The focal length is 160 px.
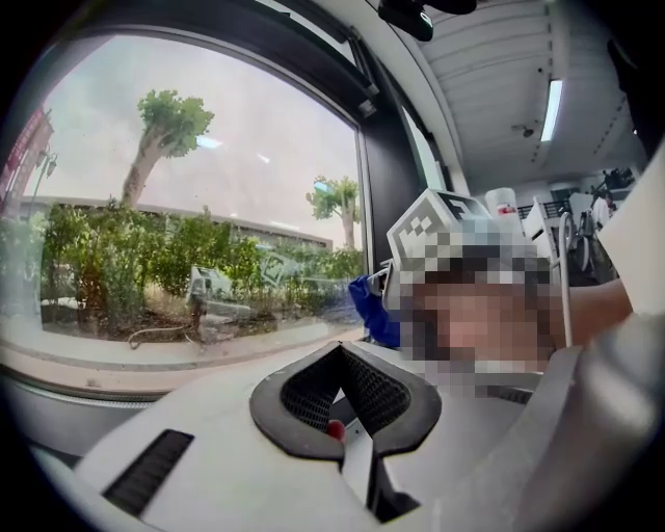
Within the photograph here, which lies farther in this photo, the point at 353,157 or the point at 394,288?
the point at 353,157

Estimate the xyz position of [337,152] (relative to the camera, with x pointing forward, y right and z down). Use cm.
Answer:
(33.2, -0.3, -27.0)

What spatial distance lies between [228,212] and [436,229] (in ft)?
0.810

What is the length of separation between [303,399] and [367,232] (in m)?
0.316

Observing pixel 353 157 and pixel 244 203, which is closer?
pixel 244 203

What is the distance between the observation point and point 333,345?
97mm

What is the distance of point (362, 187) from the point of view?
355mm

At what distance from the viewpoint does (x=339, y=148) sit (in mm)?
337

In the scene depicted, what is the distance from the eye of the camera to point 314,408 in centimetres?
7.2

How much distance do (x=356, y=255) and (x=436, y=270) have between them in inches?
9.27

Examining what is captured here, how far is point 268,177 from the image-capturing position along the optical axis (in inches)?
8.96

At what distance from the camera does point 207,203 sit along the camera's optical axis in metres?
0.170

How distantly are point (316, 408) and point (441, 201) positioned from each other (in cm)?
16.9

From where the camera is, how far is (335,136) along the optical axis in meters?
0.331

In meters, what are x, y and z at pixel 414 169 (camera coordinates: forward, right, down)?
(0.272, 0.153, -0.191)

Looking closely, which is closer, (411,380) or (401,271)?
(411,380)

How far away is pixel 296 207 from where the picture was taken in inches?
10.23

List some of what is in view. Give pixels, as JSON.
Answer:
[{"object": "cloth", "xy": [373, 308]}]
